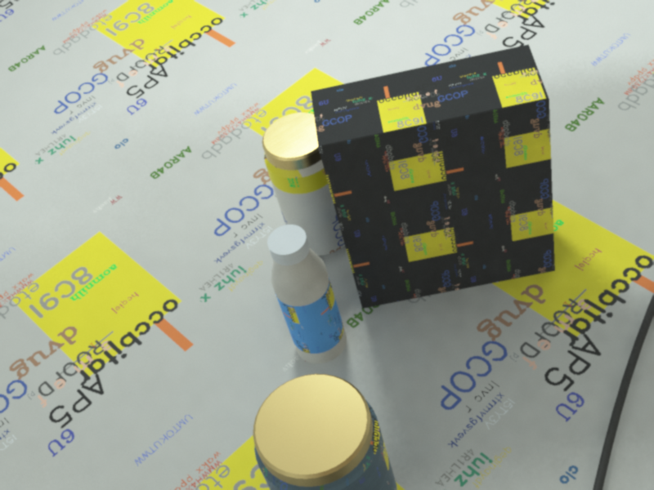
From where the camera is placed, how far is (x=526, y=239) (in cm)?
83.9

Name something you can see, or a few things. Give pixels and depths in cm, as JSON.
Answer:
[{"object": "box", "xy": [441, 175], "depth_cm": 77.3}]

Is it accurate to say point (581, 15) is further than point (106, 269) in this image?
Yes

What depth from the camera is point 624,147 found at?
37.43 inches

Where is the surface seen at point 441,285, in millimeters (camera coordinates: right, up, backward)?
(98, -35, -873)

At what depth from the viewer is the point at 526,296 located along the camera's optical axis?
0.862 metres

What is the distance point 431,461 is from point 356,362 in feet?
0.371

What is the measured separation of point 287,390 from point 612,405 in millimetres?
259

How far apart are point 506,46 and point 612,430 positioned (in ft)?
1.541

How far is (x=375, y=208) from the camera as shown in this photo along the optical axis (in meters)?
0.793

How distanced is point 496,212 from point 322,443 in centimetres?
25.1

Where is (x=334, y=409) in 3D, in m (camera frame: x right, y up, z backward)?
(0.005, -0.111, -0.686)

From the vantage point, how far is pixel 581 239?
890mm

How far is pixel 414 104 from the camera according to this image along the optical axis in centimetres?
74.9

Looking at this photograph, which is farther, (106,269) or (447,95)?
(106,269)

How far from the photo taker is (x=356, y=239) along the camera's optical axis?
2.684ft

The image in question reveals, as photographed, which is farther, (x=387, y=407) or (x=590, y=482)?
(x=387, y=407)

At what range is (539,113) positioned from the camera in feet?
2.413
